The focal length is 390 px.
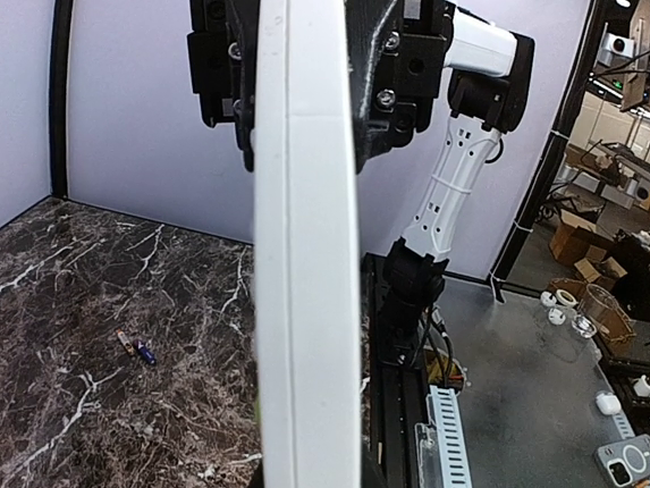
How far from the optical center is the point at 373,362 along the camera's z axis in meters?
0.531

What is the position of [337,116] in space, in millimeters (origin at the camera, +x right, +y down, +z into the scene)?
(2, -19, 57)

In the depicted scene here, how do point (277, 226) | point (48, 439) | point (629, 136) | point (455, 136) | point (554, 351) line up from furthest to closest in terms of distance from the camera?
point (629, 136) > point (554, 351) > point (455, 136) > point (48, 439) > point (277, 226)

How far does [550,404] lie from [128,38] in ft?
3.301

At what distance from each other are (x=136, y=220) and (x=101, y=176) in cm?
18.2

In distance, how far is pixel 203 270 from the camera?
625 millimetres

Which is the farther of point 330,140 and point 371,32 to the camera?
point 371,32

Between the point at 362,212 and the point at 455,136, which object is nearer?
the point at 455,136

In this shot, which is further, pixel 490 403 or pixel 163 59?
pixel 163 59

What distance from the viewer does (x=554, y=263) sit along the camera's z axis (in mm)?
3145

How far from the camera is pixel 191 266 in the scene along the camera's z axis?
2.059 ft

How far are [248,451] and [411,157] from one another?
57.1cm

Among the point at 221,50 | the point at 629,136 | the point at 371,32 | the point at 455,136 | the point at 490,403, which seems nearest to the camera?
the point at 371,32

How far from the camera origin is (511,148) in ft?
2.230

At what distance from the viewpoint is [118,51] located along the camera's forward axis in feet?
2.103

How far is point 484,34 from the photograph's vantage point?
32.5cm

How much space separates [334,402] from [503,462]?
0.495 m

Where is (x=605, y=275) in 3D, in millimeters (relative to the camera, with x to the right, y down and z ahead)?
(2539, 264, 2890)

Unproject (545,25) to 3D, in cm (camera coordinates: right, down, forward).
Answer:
(40.6, -40.0, 55.9)

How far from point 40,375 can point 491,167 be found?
0.806m

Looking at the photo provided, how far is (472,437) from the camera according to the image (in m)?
0.439

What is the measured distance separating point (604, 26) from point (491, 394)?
0.687m

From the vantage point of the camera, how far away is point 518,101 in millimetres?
408
